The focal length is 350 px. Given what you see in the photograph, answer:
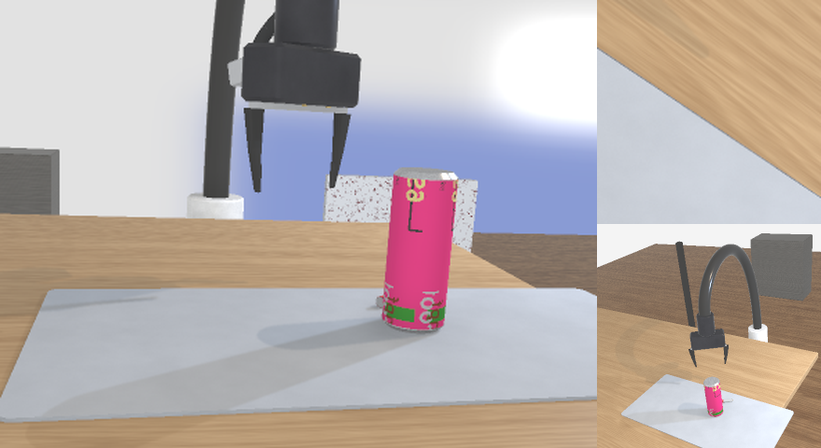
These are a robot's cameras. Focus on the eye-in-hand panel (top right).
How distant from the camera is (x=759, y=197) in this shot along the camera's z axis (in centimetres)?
21.3

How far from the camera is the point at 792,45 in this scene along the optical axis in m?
0.191

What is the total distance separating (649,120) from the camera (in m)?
0.207

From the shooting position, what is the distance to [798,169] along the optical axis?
20.9cm

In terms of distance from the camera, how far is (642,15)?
7.66 inches

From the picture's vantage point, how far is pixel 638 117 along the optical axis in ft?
0.679

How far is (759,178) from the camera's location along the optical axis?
210 millimetres
